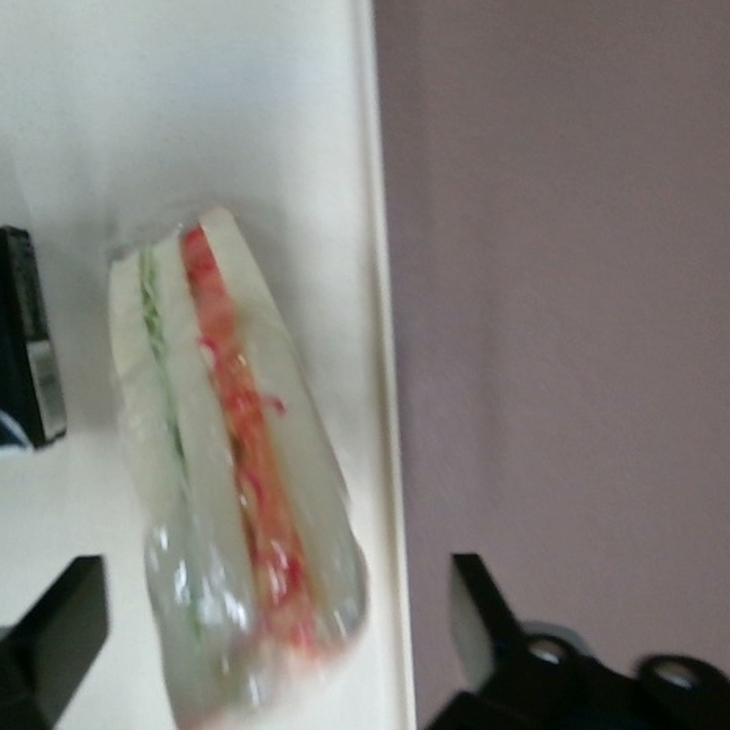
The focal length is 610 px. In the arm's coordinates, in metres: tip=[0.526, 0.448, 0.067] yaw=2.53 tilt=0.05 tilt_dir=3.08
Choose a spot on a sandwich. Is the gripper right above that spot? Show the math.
Sandwich: pixel (234, 497)
Spot straight below the gripper: (283, 562)
Offset right in the picture: about -0.011 m
Offset up in the picture: about 0.023 m
Picture right, in the arm's axes = (cos(yaw), sin(yaw)) = (cos(2.53), sin(2.53)) = (-0.819, 0.574)
Picture up, in the arm's axes = (-sin(yaw), cos(yaw)) = (-0.574, -0.819)
Move = offset right * picture right + offset up * picture up = -0.011 * (-0.819, 0.574) + 0.023 * (-0.574, -0.819) = (-0.004, -0.025) m
Goal = tip + move = (0.526, 0.448) + (-0.004, -0.025) = (0.522, 0.423) m
Length of the move = sqrt((-0.004)^2 + (-0.025)^2) = 0.025 m
Lined up (within 0.02 m)? 0.025 >= 0.02, so no
